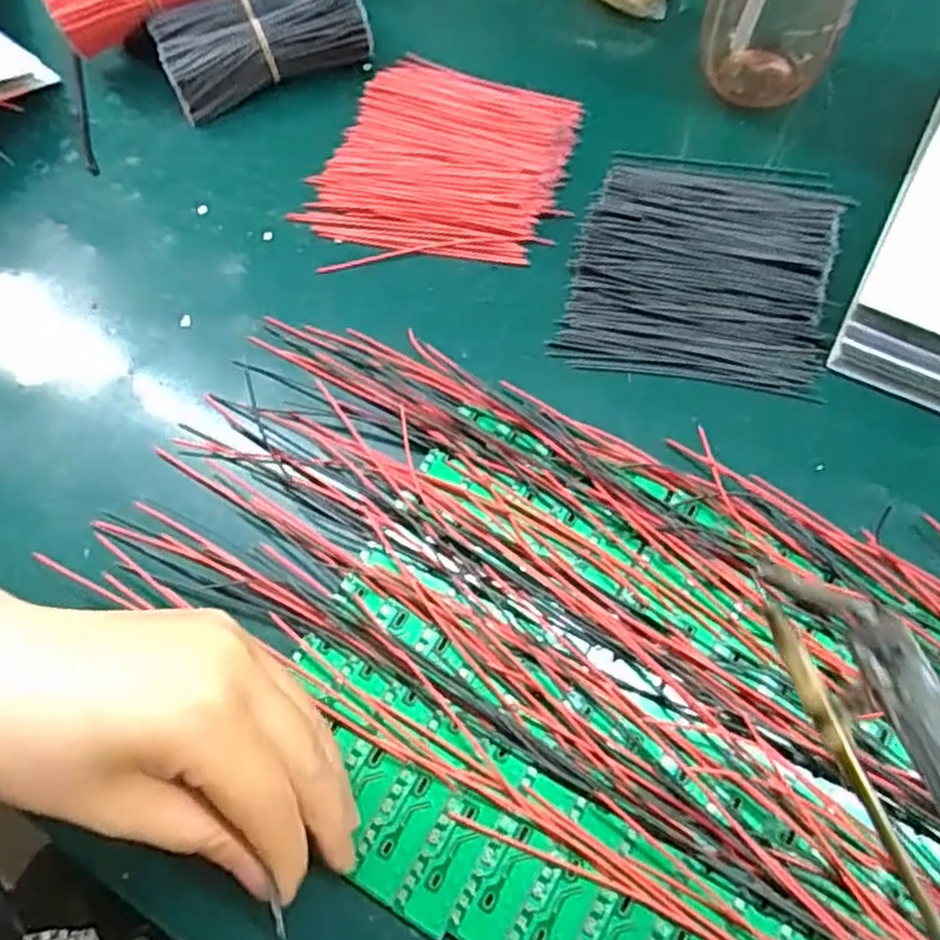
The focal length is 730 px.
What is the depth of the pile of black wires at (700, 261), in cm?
37.0
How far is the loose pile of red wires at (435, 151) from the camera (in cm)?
40.6
